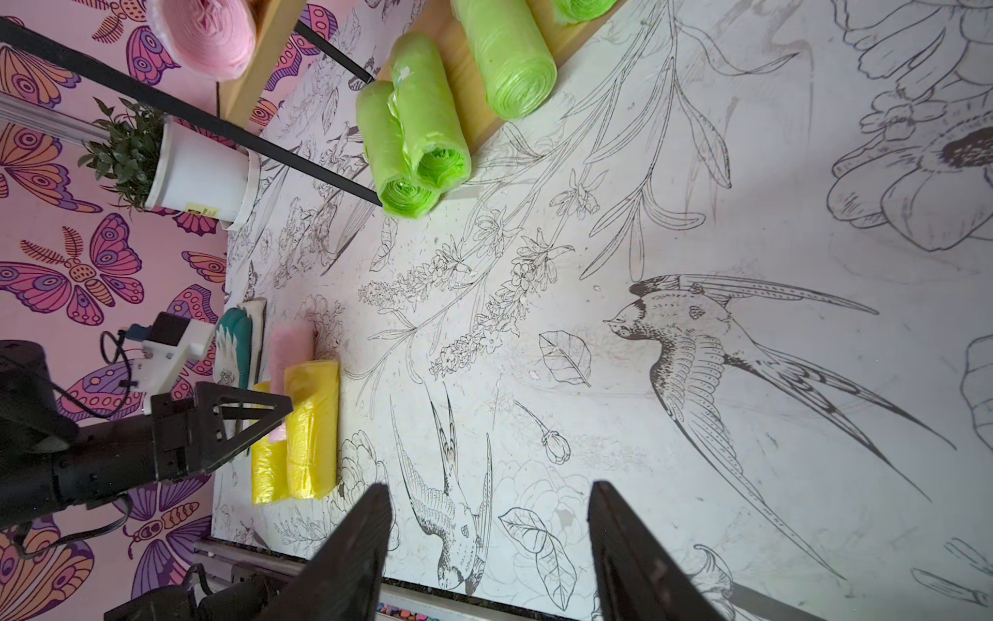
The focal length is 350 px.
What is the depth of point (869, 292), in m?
0.163
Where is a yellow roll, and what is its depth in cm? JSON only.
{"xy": [312, 378], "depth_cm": 40.0}
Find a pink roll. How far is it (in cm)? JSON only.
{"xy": [205, 31], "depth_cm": 20.3}
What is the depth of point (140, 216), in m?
0.722
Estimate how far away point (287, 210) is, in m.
0.589
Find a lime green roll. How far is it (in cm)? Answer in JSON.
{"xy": [512, 55], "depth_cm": 25.0}
